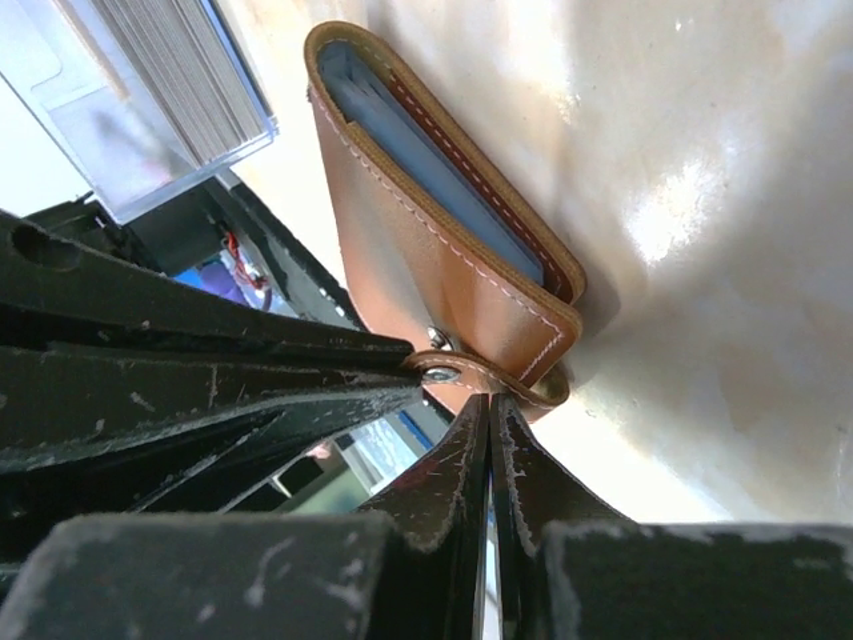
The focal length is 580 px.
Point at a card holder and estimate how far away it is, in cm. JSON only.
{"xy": [465, 276], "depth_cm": 11.2}
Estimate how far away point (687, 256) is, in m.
0.083
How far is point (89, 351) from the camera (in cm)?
9.1
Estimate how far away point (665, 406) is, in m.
0.112
